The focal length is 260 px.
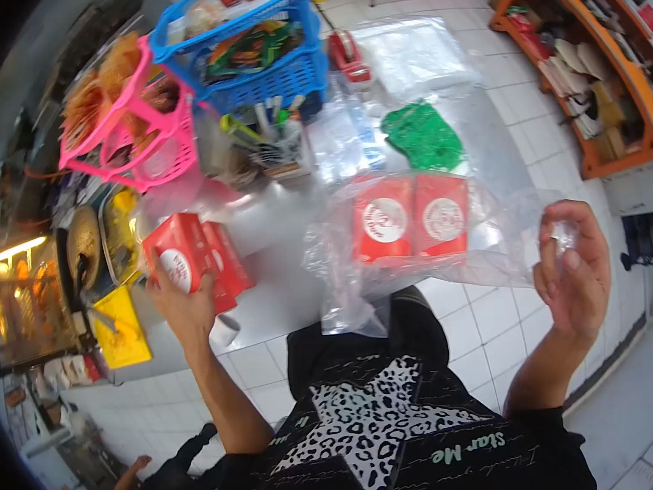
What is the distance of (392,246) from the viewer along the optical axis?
471 mm

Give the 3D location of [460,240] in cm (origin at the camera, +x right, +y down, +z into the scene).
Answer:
(26.8, -0.8, 47.4)

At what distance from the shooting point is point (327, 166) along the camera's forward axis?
0.545 m

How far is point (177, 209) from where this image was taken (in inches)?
20.86

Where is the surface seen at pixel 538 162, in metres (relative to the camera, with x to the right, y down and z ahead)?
(1.330, -0.533, 1.185)

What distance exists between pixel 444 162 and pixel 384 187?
16.6 centimetres

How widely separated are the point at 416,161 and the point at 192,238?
0.480m

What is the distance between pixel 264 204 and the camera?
80.6 centimetres

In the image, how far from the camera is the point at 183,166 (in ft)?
1.866

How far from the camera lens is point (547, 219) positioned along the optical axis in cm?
16.3

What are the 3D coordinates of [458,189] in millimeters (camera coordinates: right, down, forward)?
(263, -112, 467)

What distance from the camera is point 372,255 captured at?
1.521ft

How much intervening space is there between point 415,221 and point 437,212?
0.048m

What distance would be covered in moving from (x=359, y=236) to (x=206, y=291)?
0.281 m

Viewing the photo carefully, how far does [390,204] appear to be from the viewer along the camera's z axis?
471 millimetres

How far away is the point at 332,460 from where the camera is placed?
0.593 ft
